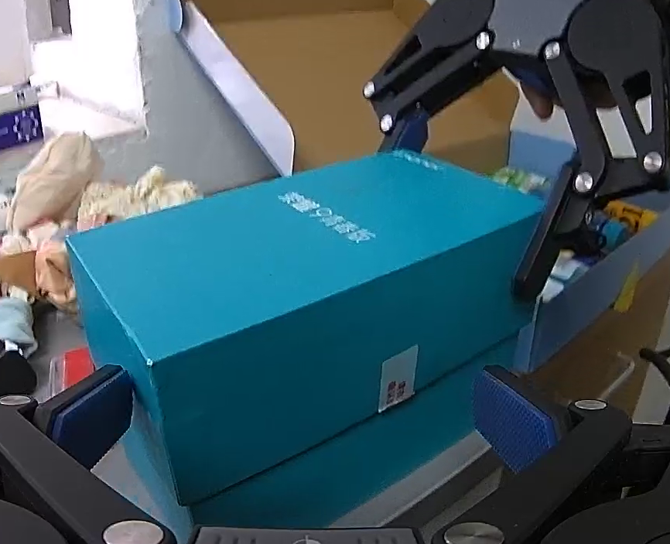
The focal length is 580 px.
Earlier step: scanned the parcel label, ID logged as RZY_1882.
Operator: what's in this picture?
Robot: Two black grippers with blue pads are around a teal box, with an open cardboard box behind it and a pile of soft, light-colored items on the left.
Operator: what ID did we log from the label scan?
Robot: The logged ID was RZY_1882.
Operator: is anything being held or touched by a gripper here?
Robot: The gripper at the upper right appears to have its fingers on the far end of the teal box, while the near gripper's jaws are open.
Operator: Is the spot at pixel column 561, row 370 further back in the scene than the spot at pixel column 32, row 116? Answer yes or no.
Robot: no
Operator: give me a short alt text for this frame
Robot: A teal box with pale lettering on its lid, seen from a wrist camera with gripper jaws around it.
